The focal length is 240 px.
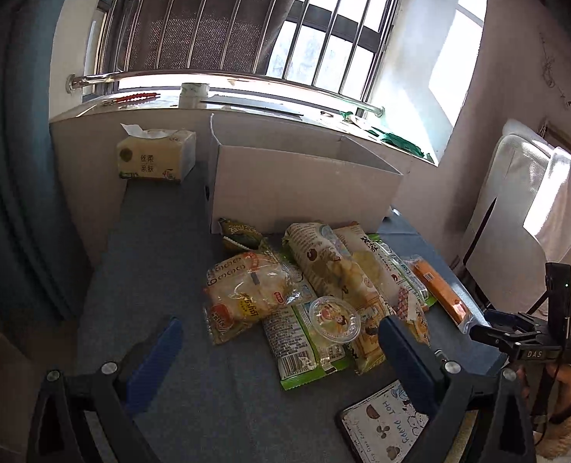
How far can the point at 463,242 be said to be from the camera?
2.579 ft

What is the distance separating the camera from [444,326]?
0.256 m

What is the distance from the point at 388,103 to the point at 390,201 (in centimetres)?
82.6

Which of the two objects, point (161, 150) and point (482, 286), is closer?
point (161, 150)

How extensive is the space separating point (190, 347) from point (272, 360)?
0.072 metres

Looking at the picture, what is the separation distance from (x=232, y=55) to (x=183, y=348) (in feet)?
3.096

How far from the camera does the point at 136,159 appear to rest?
34.0cm

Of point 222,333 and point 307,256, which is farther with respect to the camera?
point 307,256

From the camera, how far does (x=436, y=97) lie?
654 millimetres

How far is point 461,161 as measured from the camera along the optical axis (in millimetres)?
707

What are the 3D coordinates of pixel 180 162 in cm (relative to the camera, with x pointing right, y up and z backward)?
(-17.6, 12.0, -36.2)

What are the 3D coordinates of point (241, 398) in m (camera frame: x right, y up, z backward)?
(-0.034, -0.128, -0.147)

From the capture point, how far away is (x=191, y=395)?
0.137m

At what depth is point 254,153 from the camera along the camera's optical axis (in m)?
0.247

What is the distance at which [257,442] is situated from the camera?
0.119 metres

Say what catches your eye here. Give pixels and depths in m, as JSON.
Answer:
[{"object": "grey-blue table", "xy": [228, 405], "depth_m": 0.140}, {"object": "tissue pack", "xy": [155, 155], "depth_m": 0.344}, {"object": "round jelly cup", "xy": [334, 319], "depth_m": 0.180}, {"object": "white cardboard box", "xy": [302, 182], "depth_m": 0.291}]

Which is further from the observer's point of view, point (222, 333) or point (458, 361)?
point (458, 361)

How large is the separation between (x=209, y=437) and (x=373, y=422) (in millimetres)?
131
